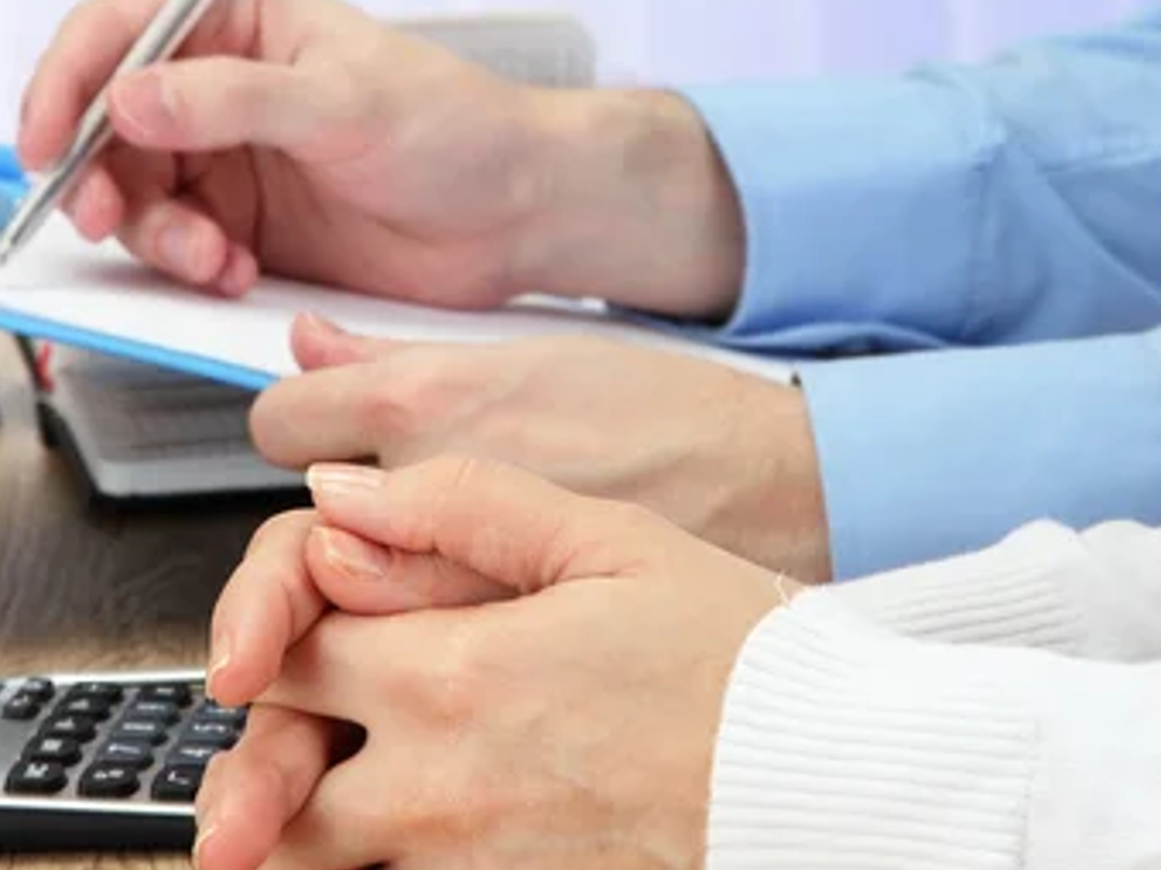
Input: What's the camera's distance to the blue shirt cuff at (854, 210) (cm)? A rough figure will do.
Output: Close to 136 cm.
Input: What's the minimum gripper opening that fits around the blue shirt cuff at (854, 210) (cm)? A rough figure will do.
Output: Probably around 9 cm.
